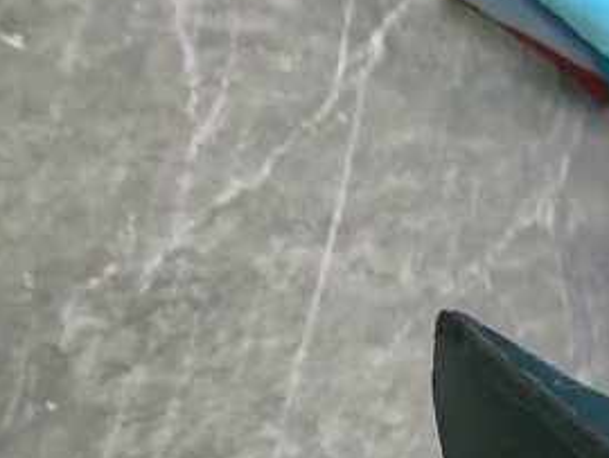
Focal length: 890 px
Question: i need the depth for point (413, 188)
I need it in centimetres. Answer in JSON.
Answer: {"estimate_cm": 55}

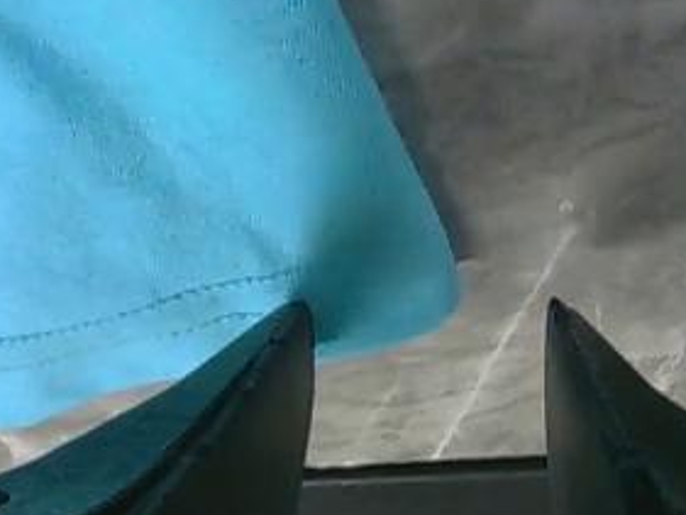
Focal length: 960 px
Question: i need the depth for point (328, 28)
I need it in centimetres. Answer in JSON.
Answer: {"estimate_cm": 12}

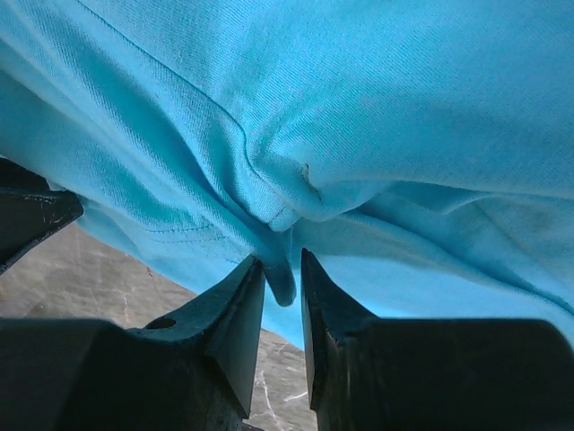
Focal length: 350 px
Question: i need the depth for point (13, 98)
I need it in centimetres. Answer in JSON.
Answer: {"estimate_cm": 13}

